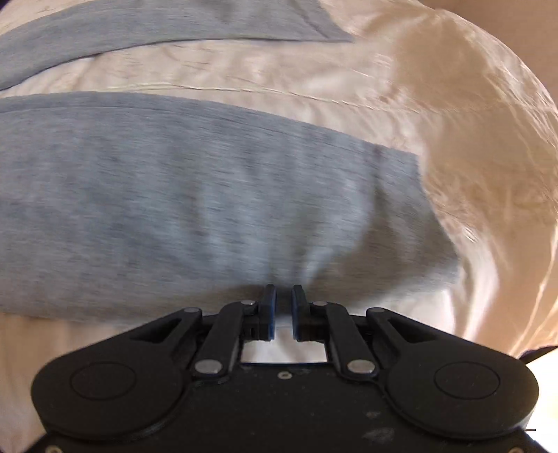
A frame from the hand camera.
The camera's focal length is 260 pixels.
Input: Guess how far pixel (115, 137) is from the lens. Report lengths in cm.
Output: 13.1 centimetres
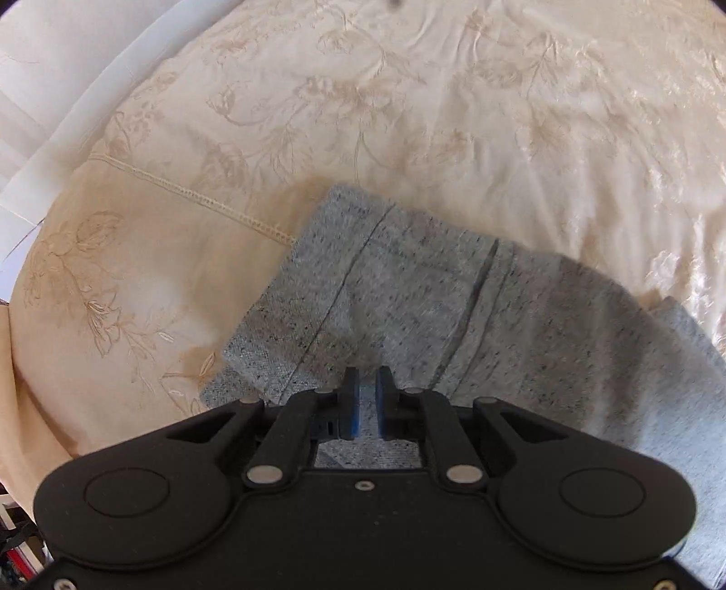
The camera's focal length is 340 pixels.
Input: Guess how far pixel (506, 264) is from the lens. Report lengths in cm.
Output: 17.4 centimetres
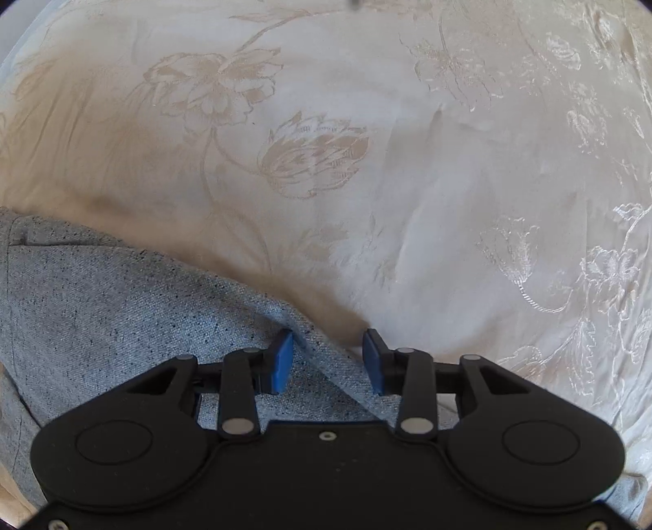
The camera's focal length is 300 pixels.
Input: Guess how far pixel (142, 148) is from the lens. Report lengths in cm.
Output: 16.7 centimetres
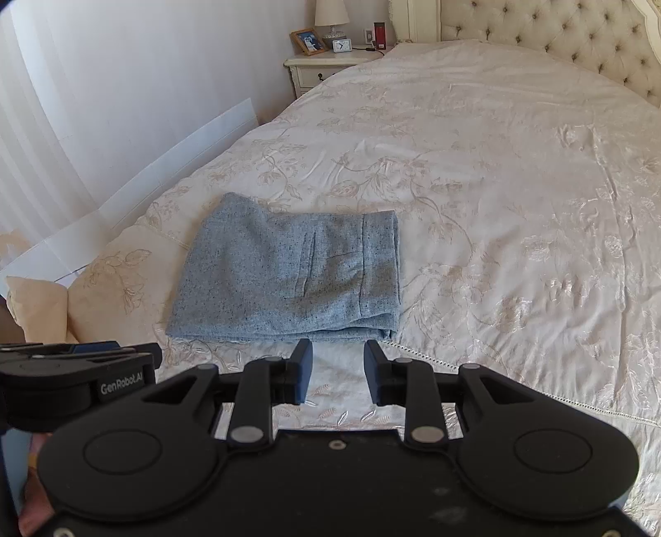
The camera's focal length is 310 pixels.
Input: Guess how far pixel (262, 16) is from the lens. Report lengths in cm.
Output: 119.8 centimetres
